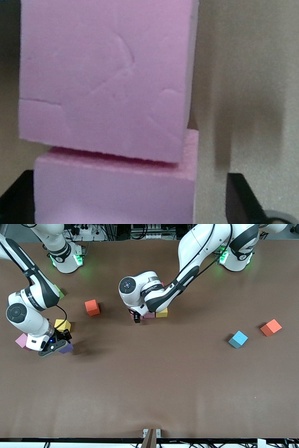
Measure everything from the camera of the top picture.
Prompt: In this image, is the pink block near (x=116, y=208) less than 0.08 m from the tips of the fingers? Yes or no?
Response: yes

